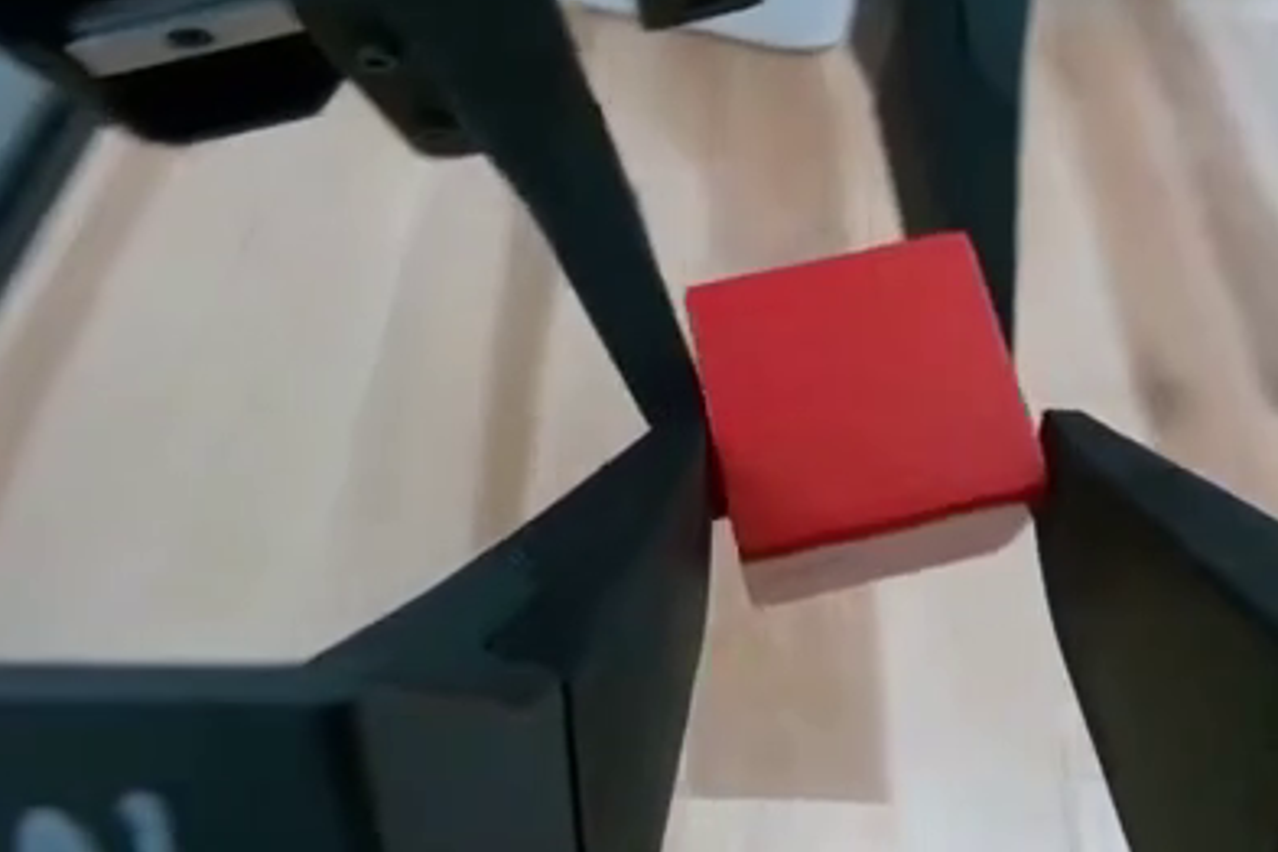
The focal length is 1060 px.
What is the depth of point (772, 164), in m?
0.359
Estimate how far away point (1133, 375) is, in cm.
32.7
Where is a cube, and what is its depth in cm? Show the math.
Location: (860, 391)
Edge pixels: (827, 258), (906, 574)
Apparent size = sqrt((906 - 827)**2 + (574 - 258)**2) = 326 px
Physical size ~ 3.4 cm
Depth = focal length * physical size / apparent size = 1060 * 3.4 / 326 = 11.1 cm
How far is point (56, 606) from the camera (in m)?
0.231
